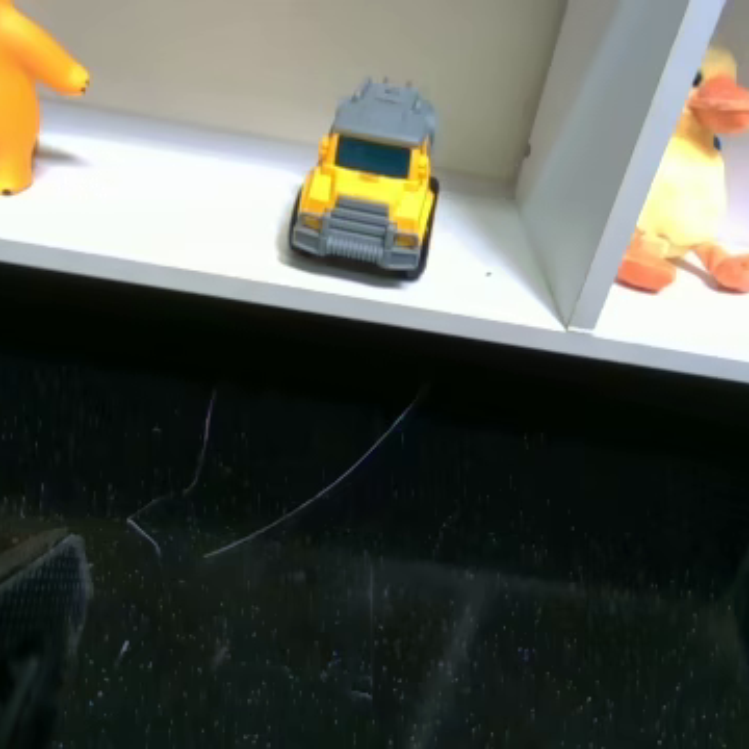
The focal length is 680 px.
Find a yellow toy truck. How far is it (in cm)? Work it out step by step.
Position in the image: (369, 177)
Endpoints: (318, 162), (435, 189)
Span in the image = sqrt((435 - 318)^2 + (189 - 162)^2) = 120 px
Actual span: about 5.3 cm
Depth = focal length * actual span / span in the image = 680 * 5.3 / 120 = 30.0 cm
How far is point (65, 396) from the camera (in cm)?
34.7
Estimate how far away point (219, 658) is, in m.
0.24
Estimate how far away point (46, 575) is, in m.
0.09
